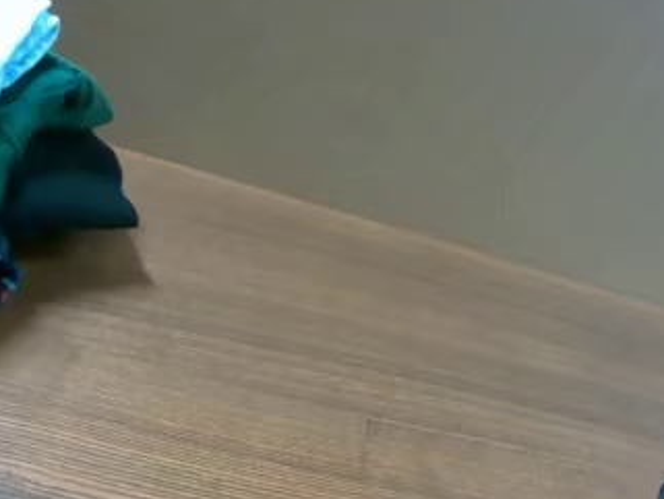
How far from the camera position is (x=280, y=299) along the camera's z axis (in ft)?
1.516

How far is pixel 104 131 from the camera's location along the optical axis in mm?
592

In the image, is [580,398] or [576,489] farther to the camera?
[580,398]

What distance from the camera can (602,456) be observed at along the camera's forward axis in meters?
0.420

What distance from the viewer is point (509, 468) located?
0.382 meters

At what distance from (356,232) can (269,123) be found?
121mm

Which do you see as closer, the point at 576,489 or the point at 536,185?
the point at 576,489

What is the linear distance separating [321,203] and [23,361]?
334 millimetres

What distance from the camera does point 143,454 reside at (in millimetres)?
310

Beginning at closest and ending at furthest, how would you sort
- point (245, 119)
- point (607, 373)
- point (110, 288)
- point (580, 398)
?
point (110, 288) → point (580, 398) → point (607, 373) → point (245, 119)

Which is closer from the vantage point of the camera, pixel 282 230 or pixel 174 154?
pixel 282 230

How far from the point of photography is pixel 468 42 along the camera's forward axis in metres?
0.551

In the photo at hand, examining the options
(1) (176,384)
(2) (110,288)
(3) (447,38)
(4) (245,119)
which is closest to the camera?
(1) (176,384)

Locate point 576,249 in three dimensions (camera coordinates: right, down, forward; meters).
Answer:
(0.231, 0.000, 0.636)

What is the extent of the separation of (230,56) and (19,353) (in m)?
0.316

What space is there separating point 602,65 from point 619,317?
0.223 m

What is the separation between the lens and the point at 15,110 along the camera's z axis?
35.9 cm

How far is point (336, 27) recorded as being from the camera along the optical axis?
1.806ft

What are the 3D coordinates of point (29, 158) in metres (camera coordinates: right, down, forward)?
(-0.165, -0.050, 0.369)

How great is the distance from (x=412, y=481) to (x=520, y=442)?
0.309ft

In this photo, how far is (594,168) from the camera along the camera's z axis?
59.7 centimetres

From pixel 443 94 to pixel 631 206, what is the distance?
206 millimetres

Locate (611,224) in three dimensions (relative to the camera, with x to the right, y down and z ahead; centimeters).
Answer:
(25.9, -2.3, 62.3)
